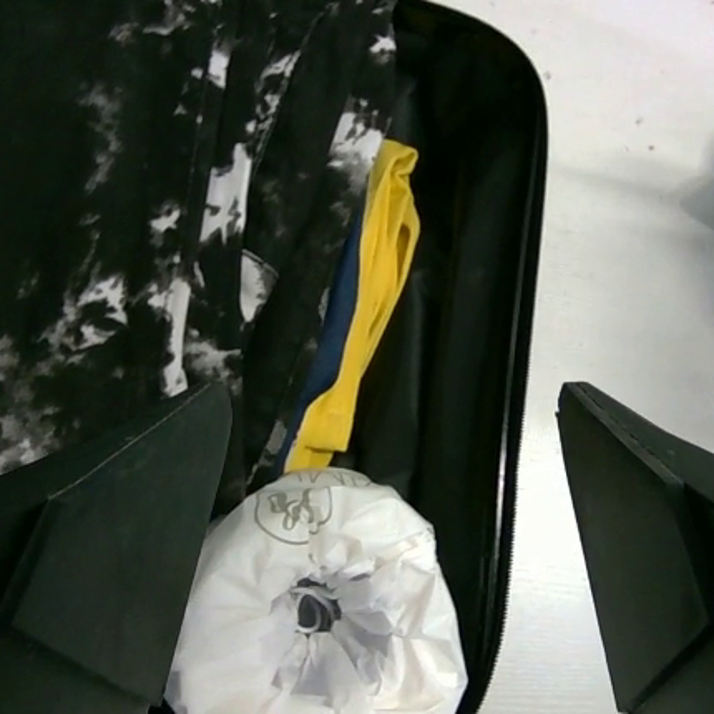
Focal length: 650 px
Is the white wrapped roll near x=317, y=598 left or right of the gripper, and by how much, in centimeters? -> left: 4.1 cm
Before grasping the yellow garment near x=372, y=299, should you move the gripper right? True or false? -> false
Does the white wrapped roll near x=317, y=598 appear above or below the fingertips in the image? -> below
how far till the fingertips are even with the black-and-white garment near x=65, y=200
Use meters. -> approx. 0.131 m
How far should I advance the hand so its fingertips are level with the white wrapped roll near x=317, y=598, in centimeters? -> approx. 1.1 cm
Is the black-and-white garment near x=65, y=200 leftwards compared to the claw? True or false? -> true
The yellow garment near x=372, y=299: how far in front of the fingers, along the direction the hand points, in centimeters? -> approx. 17.6 cm
